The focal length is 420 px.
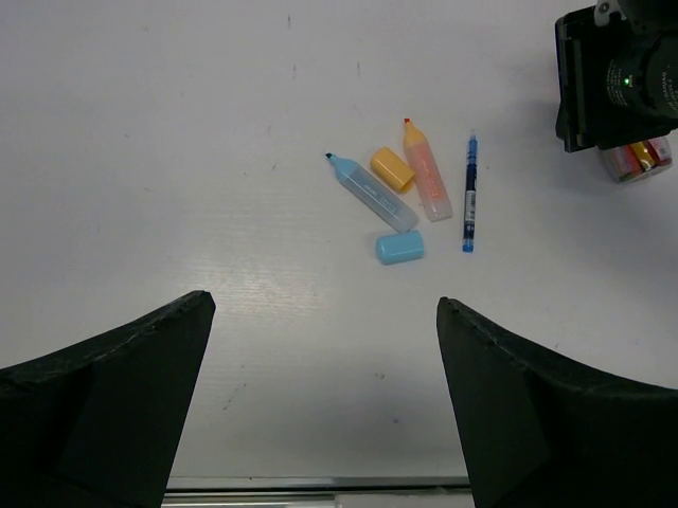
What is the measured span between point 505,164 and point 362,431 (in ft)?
0.927

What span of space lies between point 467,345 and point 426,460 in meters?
0.282

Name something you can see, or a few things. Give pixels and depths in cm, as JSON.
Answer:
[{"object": "orange marker", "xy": [426, 183], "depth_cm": 38.3}, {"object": "light-blue marker", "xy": [371, 193], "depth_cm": 37.7}, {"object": "light-blue cap", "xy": [402, 247], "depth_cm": 36.5}, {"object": "blue pen", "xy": [468, 191], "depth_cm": 39.0}, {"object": "orange cap", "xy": [392, 170], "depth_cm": 37.8}]

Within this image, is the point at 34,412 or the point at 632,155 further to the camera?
the point at 632,155

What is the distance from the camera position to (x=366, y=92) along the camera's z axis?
409 millimetres

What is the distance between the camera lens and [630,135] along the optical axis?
30.4cm

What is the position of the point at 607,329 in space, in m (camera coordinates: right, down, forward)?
(0.248, 0.066, 0.380)

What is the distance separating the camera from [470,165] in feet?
1.297

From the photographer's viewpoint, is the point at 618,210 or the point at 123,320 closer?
the point at 123,320

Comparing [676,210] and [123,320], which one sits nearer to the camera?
[123,320]

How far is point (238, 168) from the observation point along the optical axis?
0.386 metres

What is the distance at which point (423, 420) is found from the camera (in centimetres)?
35.6

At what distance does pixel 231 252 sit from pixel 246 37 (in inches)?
8.60

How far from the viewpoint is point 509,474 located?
0.283ft

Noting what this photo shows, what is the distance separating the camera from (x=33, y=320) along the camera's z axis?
35.1cm

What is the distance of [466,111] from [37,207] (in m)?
0.412

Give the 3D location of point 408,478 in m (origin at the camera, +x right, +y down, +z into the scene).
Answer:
(0.058, 0.186, 0.347)

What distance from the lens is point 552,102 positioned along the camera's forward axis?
0.420 m
